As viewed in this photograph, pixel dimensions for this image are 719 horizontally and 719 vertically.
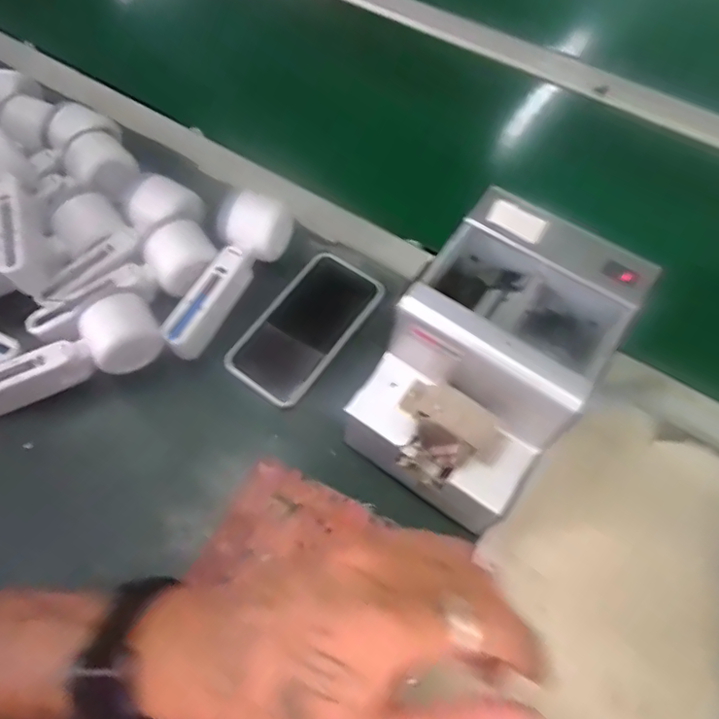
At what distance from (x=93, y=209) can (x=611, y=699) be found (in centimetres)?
53.8

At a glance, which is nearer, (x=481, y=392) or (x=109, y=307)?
(x=481, y=392)

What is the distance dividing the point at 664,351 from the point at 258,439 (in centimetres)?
42.2

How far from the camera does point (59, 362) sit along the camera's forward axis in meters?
0.432

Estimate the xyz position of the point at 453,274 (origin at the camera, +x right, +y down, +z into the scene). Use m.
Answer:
(0.070, -0.065, 0.435)

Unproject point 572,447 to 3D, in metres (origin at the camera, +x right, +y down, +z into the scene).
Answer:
(0.166, 0.068, 0.462)

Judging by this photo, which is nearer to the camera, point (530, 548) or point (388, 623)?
point (388, 623)

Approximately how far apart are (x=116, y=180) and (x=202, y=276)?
0.452 feet

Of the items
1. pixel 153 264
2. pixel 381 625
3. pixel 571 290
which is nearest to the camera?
pixel 381 625

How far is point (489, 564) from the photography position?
0.428 meters

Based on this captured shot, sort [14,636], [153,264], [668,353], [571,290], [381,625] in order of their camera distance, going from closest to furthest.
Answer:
[381,625] → [14,636] → [571,290] → [153,264] → [668,353]

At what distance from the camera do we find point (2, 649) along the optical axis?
262 millimetres

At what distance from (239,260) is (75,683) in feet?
1.069

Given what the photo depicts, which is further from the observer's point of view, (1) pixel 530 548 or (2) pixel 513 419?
(1) pixel 530 548

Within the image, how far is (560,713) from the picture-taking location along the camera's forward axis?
0.386 metres

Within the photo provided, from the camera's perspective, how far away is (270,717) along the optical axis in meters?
0.225

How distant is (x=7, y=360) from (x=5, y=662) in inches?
9.79

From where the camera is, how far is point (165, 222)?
483mm

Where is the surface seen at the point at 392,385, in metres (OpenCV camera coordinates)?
(0.022, 0.017, 0.400)

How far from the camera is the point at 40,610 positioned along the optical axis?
0.273 m

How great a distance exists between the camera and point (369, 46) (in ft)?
3.258

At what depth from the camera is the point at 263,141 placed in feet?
3.152

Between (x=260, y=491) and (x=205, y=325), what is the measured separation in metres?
0.149
